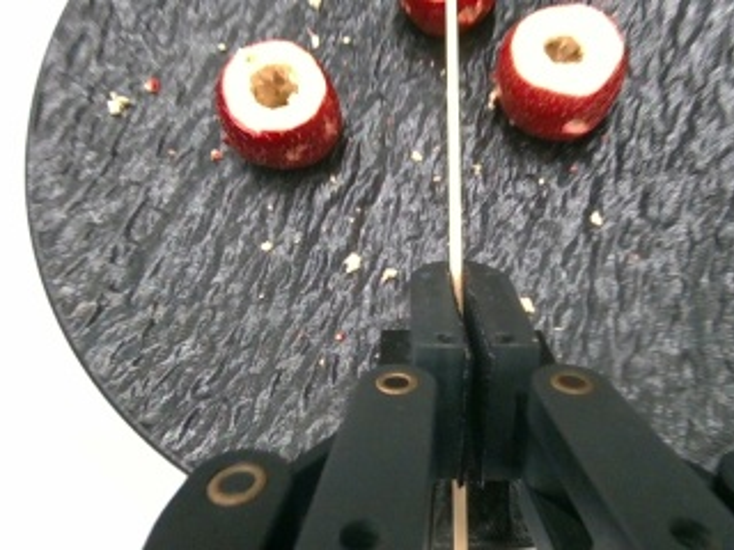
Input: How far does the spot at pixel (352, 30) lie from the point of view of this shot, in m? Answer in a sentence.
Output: The camera sees the spot at pixel (352, 30) at a depth of 0.141 m.
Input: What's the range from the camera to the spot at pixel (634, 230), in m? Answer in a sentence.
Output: The z-distance from the camera to the spot at pixel (634, 230) is 0.117 m.
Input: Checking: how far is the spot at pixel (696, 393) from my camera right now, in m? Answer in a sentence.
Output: From the viewpoint of this photo, the spot at pixel (696, 393) is 0.100 m away.
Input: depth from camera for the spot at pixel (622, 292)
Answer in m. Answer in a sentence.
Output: The camera's distance to the spot at pixel (622, 292) comes out to 0.113 m.
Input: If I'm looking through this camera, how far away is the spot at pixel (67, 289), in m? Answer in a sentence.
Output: Measured from the camera, the spot at pixel (67, 289) is 0.122 m away.
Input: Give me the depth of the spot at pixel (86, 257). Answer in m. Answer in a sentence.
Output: The range from the camera to the spot at pixel (86, 257) is 0.125 m.
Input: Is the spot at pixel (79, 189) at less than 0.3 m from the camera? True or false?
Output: true
